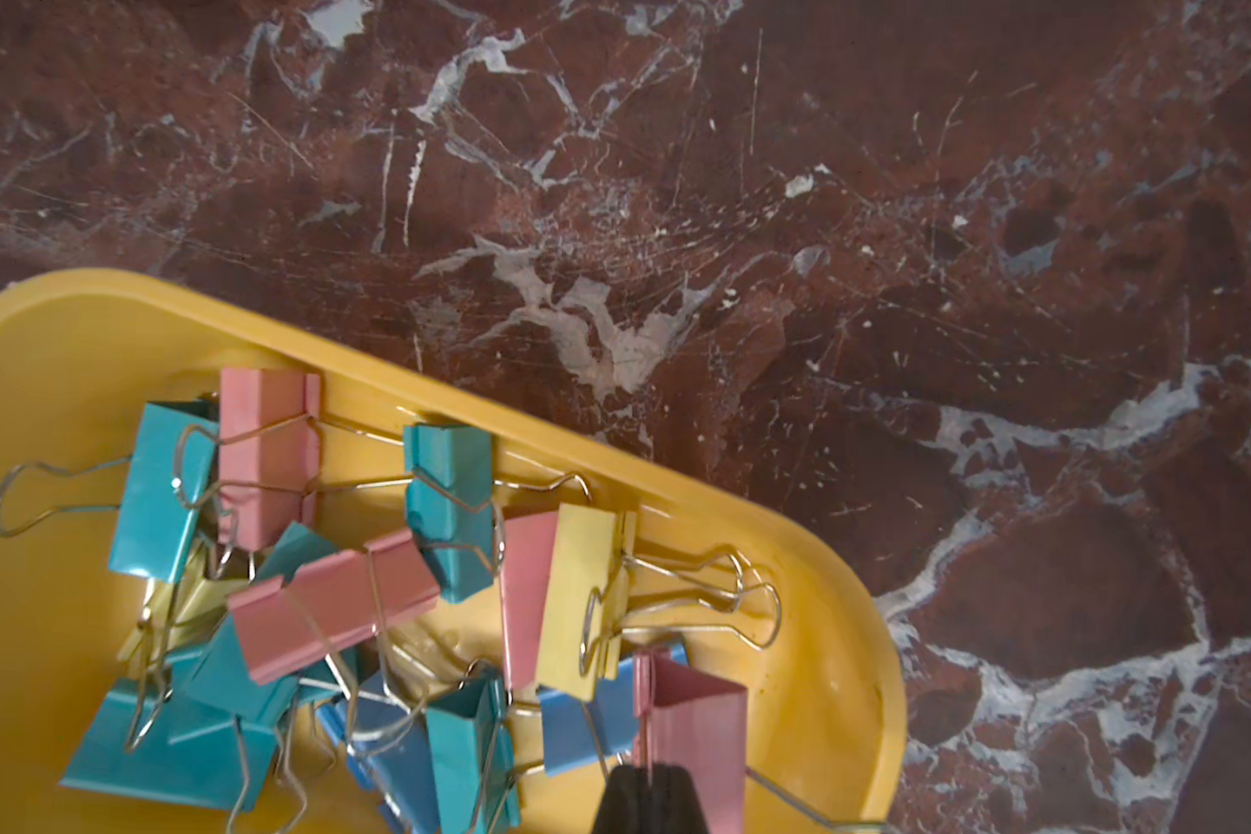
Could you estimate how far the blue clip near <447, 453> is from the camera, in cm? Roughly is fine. 17 cm
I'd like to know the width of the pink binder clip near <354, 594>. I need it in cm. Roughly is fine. 3 cm
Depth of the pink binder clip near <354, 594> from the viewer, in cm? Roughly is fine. 17 cm
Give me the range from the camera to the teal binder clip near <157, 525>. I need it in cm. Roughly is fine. 18 cm
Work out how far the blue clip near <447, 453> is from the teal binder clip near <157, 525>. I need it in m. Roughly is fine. 0.09 m
